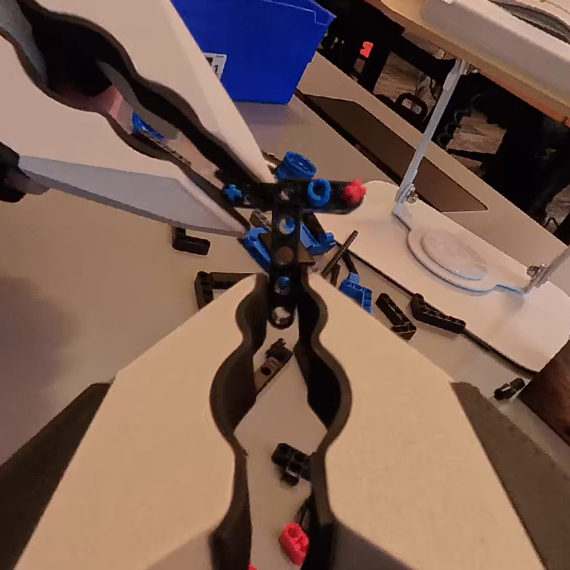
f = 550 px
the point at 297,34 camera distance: 585 mm
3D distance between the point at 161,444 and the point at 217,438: 8 mm
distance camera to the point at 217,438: 81 mm
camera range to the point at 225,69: 563 mm
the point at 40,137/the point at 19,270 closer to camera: the point at 40,137
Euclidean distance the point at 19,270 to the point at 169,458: 245 mm
